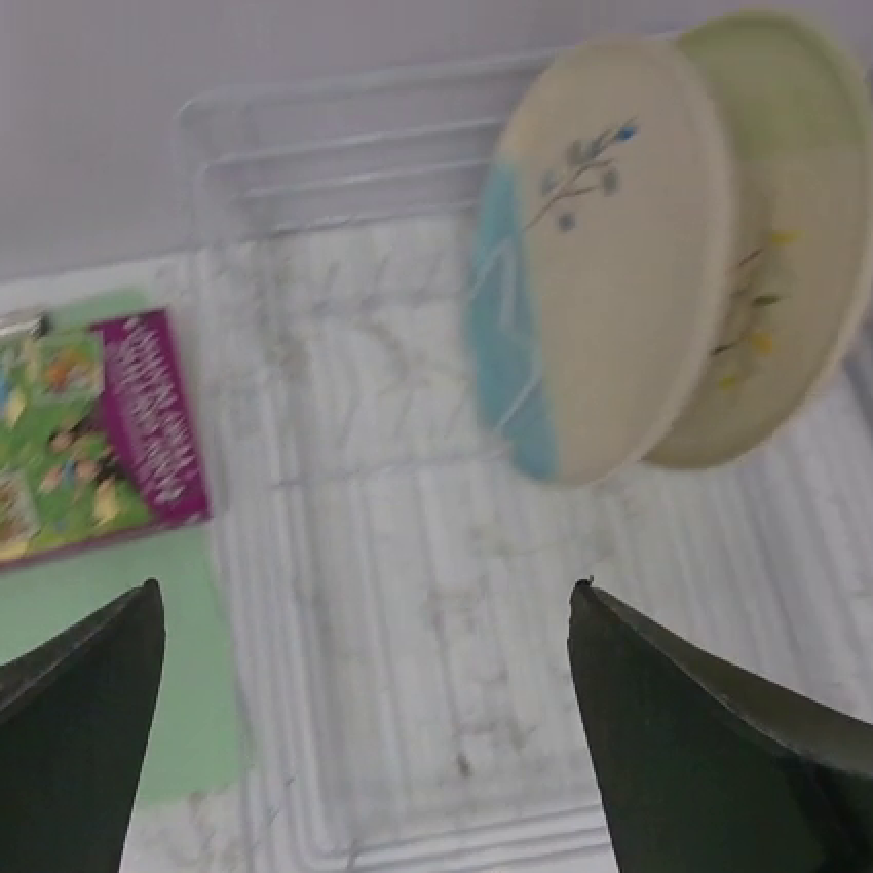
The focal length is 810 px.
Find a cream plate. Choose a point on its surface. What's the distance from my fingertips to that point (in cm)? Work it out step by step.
Where the fingertips would meet: pixel (363, 607), depth ~ 14.9 cm
Cream plate: pixel (609, 214), depth ~ 35.3 cm
Ahead = object depth - fingertip depth = 35.3 - 14.9 = 20.4 cm
Right of the fingertips ~ 10.6 cm
Down from the fingertips ~ -14.4 cm
Distance = sqrt(ahead**2 + right**2 + down**2) = sqrt(20.4**2 + 10.6**2 + (-14.4)**2) = 27.1 cm
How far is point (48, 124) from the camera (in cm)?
41.3
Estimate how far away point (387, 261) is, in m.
0.517
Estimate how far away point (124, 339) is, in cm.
47.0
